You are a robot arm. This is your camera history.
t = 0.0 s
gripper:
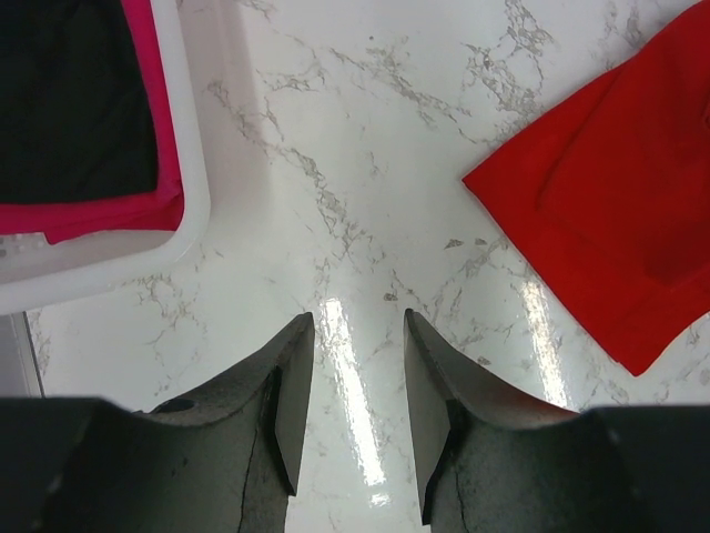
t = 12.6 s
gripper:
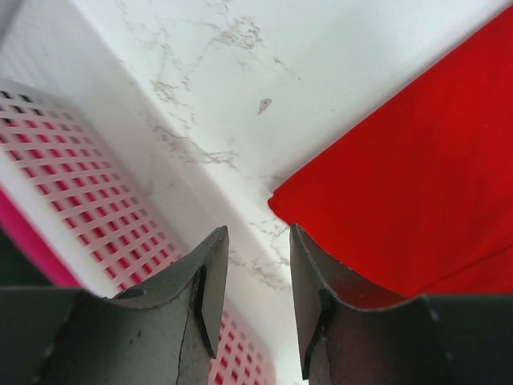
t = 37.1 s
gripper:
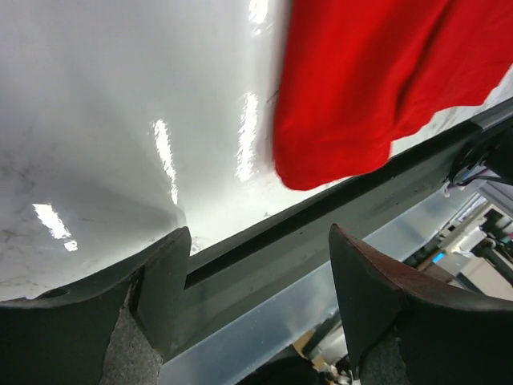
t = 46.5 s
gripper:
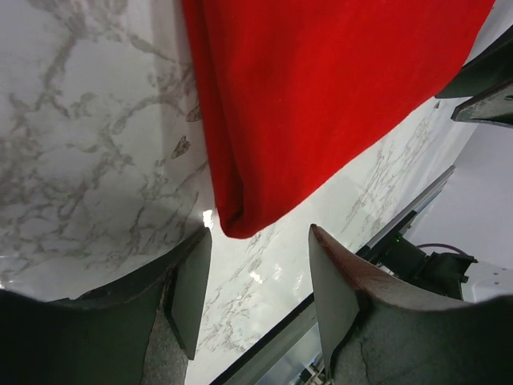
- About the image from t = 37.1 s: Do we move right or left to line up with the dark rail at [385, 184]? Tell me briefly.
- That's right.
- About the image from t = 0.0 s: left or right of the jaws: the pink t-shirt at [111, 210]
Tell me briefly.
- That's left.
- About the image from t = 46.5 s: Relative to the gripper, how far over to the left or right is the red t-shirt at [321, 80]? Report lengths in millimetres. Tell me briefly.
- About 24 millimeters to the right, I think.
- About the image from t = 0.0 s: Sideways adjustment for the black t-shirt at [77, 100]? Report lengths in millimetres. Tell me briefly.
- Close to 192 millimeters to the left.
